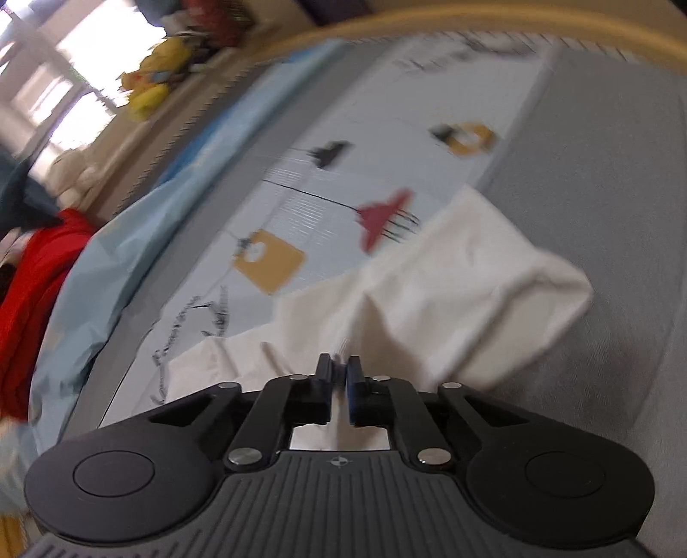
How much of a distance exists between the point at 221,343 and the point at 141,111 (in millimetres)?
1066

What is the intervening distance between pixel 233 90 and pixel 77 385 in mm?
1040

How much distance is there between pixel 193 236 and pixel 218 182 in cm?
12.9

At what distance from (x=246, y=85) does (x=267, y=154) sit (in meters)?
0.61

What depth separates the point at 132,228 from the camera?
0.55m

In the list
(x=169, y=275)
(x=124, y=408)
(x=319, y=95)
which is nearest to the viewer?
(x=124, y=408)

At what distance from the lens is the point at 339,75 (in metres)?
0.56

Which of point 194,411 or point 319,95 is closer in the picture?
point 194,411

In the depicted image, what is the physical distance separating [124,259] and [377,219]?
1.635ft

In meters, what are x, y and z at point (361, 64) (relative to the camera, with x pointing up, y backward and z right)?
(0.453, -0.541, 0.042)

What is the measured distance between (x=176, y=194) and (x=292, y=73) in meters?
0.41

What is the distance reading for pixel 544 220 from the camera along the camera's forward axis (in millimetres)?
220

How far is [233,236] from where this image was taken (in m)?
0.43

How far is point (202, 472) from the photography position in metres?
0.05

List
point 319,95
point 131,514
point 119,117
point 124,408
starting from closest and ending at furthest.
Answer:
point 131,514
point 124,408
point 319,95
point 119,117

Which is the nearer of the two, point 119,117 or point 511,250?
point 511,250

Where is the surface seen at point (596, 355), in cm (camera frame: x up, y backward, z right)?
(-4.4, -15.8, 16.7)

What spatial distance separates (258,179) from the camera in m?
0.48

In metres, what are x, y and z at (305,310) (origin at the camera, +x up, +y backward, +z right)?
(-0.020, -0.275, -0.030)

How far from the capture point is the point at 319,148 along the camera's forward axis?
1.437 feet

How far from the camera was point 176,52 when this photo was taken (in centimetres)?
87.2

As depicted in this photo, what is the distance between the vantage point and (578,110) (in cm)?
24.4

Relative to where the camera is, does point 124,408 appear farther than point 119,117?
No
